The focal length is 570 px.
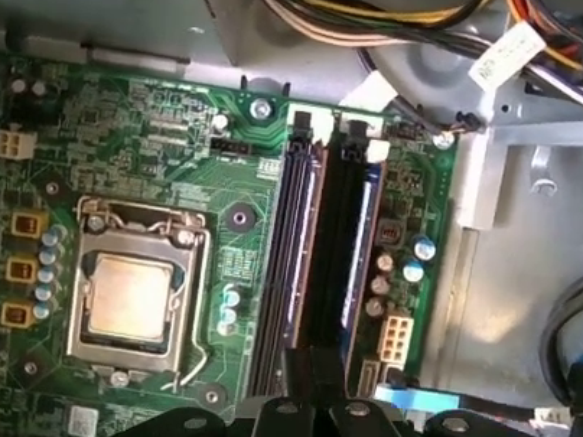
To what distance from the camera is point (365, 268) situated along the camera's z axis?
0.677ft

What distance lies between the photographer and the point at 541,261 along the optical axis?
9.94 inches

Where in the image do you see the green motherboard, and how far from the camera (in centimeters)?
(163, 146), 22.1 centimeters

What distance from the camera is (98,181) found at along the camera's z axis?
22.1cm

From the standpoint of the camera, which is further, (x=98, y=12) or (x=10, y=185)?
(x=10, y=185)

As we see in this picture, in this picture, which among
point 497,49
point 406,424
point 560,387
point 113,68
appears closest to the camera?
point 406,424

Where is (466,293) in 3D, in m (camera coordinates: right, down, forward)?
(0.076, 0.032, 0.252)

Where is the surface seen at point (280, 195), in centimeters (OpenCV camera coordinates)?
(-0.4, -0.9, 22.0)

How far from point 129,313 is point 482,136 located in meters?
0.158

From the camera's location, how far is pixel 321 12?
209mm

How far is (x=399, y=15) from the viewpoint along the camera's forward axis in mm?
219

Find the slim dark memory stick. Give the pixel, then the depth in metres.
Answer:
(358, 240), 0.206 metres

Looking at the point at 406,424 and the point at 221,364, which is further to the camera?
the point at 221,364

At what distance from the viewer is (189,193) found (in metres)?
0.224

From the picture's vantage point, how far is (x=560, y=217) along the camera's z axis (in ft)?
0.820

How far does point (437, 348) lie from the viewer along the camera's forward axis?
9.89 inches

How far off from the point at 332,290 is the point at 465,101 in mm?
95

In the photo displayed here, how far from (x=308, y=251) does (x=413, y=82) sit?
0.272 feet

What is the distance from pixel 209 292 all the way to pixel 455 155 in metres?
0.112
